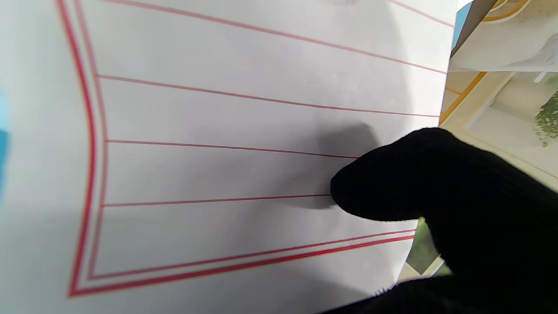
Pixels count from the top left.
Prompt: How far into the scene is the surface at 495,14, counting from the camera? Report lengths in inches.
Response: 18 in, roughly.

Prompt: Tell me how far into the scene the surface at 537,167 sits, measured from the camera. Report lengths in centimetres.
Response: I'd estimate 37 cm.

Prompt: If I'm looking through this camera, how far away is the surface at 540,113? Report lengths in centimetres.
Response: Roughly 38 cm from the viewpoint.

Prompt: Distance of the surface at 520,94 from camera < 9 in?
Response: Nope.

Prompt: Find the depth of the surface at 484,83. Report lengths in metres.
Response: Looks like 0.43 m.

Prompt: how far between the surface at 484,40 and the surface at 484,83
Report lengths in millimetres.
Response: I get 89 mm.

